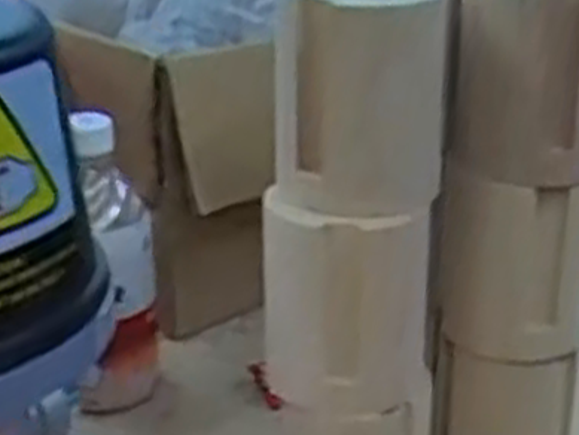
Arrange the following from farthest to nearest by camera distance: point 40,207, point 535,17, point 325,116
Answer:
point 535,17 > point 325,116 > point 40,207

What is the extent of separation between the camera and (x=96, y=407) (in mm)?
748

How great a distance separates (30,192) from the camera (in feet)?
0.750

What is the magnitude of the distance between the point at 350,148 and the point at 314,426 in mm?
144

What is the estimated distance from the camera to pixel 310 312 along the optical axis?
56.5cm

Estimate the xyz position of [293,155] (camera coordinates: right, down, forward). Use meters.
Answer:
(0.002, -0.028, 0.552)

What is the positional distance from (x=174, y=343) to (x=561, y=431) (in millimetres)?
275

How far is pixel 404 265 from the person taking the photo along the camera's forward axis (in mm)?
559

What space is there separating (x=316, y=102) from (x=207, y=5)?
341 mm

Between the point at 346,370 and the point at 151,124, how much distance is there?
0.267m

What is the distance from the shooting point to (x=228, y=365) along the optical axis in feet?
2.705

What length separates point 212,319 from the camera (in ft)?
2.729

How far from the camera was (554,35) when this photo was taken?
0.620 meters

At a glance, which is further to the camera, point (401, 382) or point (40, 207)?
point (401, 382)

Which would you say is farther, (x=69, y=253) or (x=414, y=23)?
(x=414, y=23)

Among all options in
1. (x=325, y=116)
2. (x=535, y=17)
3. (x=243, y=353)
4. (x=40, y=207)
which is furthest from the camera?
(x=243, y=353)

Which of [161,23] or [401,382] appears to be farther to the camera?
[161,23]

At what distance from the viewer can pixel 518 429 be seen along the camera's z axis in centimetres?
67.6

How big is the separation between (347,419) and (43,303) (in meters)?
0.364

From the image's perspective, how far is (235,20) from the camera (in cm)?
84.8

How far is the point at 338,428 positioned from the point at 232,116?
0.772ft

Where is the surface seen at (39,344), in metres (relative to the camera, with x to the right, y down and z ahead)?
(-0.049, 0.025, 0.232)

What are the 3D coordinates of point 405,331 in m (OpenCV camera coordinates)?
(0.056, 0.055, 0.574)
